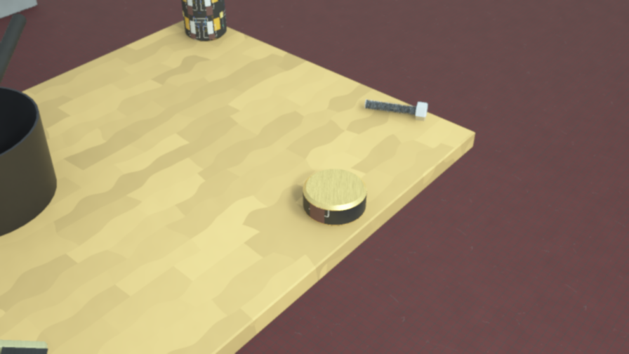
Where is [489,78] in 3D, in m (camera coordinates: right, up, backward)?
(0.684, 0.385, -2.698)

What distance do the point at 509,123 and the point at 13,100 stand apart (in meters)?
1.86

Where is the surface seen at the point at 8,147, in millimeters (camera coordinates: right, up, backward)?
(-450, 44, -1016)

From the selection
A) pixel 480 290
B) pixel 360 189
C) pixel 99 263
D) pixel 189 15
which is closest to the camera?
pixel 99 263

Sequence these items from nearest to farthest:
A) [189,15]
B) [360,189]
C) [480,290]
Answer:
[360,189]
[189,15]
[480,290]

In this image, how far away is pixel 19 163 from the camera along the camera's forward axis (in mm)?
860

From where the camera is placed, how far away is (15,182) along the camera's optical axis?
866 millimetres

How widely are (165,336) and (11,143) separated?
0.44 metres

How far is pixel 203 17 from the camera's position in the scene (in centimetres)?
127.0

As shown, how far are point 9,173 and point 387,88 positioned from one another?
1.93 metres

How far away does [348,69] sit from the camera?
9.026 feet

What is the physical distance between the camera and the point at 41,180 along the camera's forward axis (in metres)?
0.91

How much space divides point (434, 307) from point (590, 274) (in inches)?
17.95

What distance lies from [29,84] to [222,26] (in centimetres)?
163.7

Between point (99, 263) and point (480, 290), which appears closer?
point (99, 263)

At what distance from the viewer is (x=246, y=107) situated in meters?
1.13

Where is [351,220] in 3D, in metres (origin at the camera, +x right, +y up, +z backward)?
(0.048, -0.056, -0.901)

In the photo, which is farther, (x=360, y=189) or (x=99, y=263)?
(x=360, y=189)

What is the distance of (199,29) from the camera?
128.4 cm

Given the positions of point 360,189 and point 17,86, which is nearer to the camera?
point 360,189

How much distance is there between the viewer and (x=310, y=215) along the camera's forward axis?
909 millimetres

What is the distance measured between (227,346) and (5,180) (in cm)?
35.0

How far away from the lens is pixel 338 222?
0.90 metres
